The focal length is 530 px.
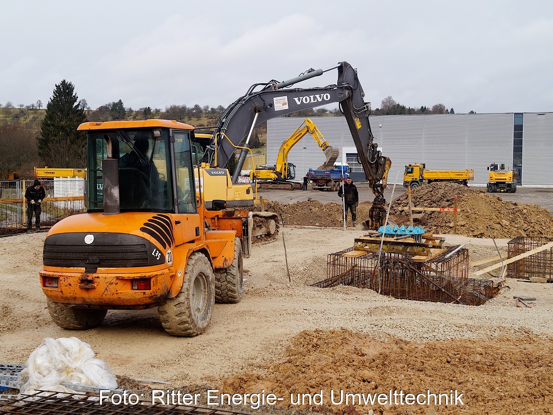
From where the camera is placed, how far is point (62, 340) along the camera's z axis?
507cm

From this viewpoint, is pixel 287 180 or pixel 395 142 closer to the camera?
pixel 287 180

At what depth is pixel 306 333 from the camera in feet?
21.4

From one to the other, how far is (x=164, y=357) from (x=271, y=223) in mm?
10946

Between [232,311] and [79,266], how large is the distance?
2.71m

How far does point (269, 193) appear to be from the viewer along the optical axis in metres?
41.7

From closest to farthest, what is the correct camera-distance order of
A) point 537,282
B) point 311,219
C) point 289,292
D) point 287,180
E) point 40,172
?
point 289,292 → point 537,282 → point 311,219 → point 40,172 → point 287,180

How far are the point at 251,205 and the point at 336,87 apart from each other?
18.5ft

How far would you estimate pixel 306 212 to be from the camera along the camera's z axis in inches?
962

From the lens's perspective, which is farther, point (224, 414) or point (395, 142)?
point (395, 142)

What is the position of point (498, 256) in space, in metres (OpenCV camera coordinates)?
(5.80, 1.28, 13.93)

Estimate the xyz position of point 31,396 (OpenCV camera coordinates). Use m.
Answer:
(-2.03, 1.56, 4.42)

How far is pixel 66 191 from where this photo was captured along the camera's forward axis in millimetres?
22077

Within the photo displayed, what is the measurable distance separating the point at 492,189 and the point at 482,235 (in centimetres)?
2778

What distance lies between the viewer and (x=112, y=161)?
20.4 feet

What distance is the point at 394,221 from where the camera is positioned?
22.2 meters

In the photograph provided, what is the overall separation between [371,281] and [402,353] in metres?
4.44

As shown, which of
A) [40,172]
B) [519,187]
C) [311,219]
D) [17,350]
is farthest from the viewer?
[519,187]

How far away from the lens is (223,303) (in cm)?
851

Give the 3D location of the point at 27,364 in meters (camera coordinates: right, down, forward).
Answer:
(-2.30, 1.45, 4.93)

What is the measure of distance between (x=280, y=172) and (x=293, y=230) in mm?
21132

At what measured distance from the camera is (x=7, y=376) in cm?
490
